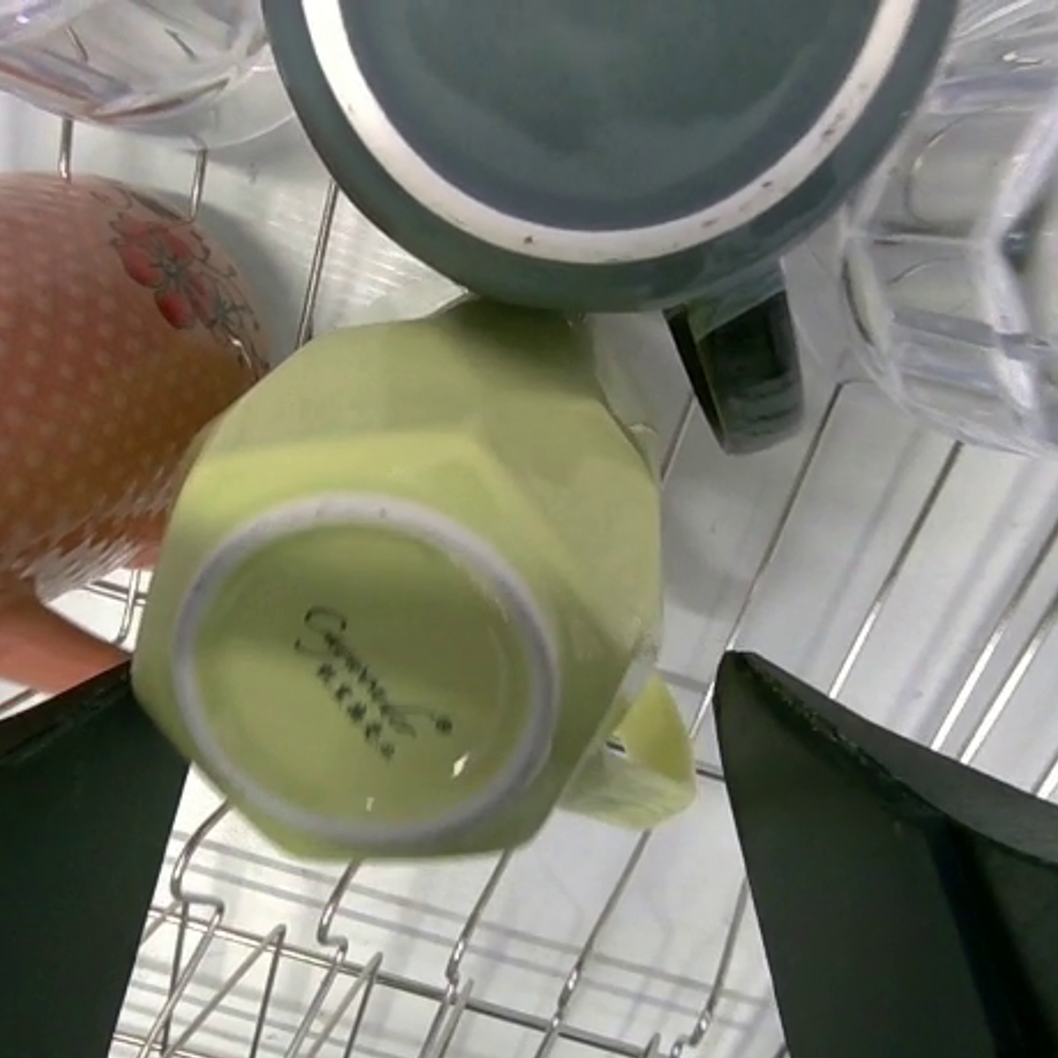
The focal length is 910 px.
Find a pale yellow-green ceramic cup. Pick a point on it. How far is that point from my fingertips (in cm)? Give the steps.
Where the fingertips would meet: pixel (456, 666), depth: about 14.9 cm
Pale yellow-green ceramic cup: pixel (404, 623), depth: about 10.3 cm
Ahead = object depth - fingertip depth = 10.3 - 14.9 = -4.6 cm
Right of the fingertips: about -0.4 cm
Down from the fingertips: about -1.0 cm
Distance = sqrt(ahead^2 + right^2 + down^2) = sqrt((-4.6)^2 + (-0.4)^2 + (-1.0)^2) = 4.7 cm
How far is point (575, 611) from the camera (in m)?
0.103
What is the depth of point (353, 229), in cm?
22.1
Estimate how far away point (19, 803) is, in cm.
9.3
